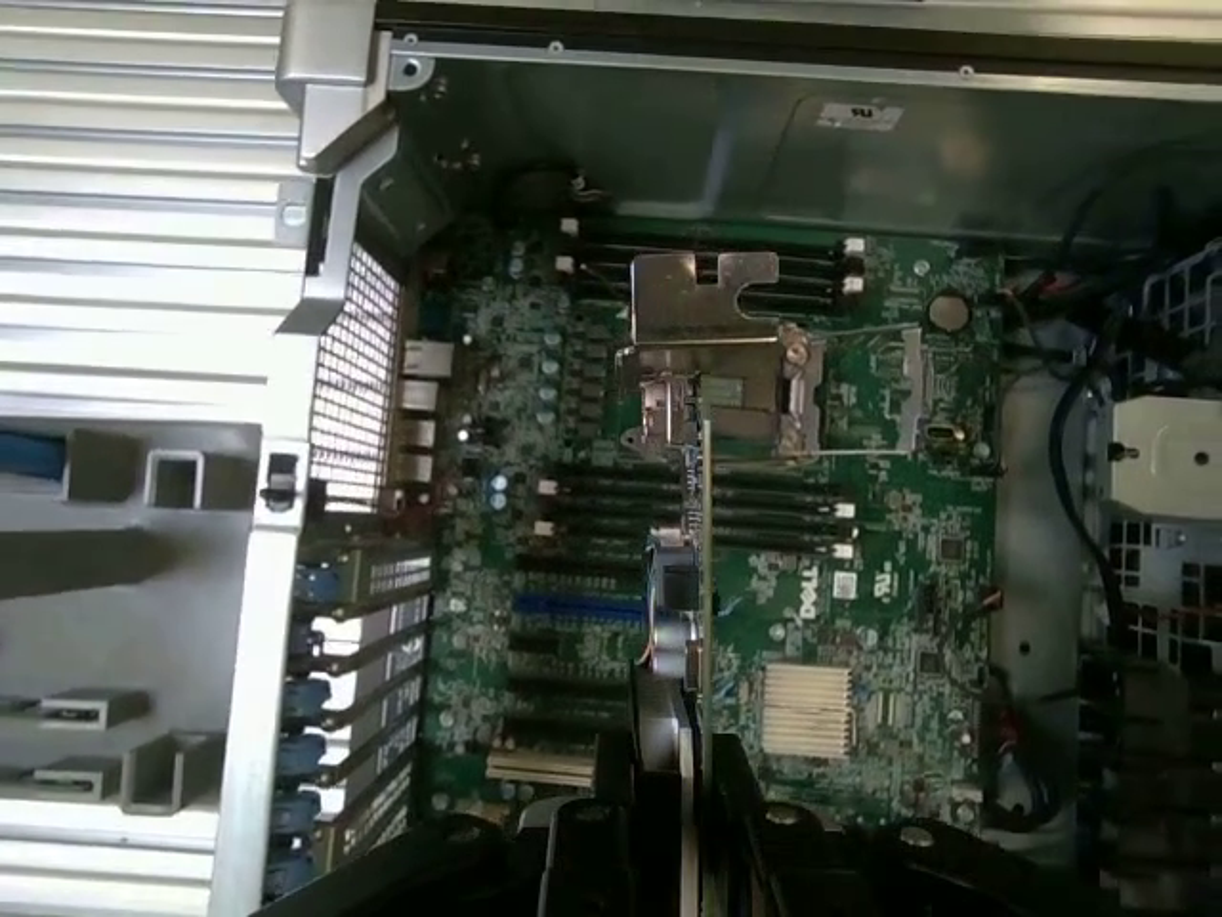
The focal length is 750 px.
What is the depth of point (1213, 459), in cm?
31.9
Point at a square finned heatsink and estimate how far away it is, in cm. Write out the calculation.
Position in the image: (816, 711)
Edges: (806, 665), (806, 757)
Size in the image = 757 - 665 = 92 px
Physical size ≈ 4.6 cm
Distance = focal length × physical size / size in the image = 750 × 4.6 / 92 = 37.5 cm
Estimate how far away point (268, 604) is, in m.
0.24
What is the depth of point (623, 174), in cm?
36.4
